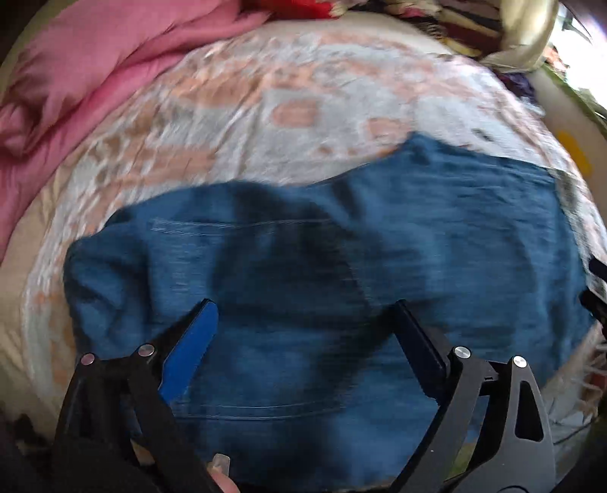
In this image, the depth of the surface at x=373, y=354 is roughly 10.5cm.
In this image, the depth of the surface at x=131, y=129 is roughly 20.0cm.
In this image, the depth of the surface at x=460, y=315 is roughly 11.4cm.
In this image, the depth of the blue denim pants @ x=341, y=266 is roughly 11.4cm.
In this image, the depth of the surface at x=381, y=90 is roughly 23.9cm.
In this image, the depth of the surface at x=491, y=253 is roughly 12.8cm.
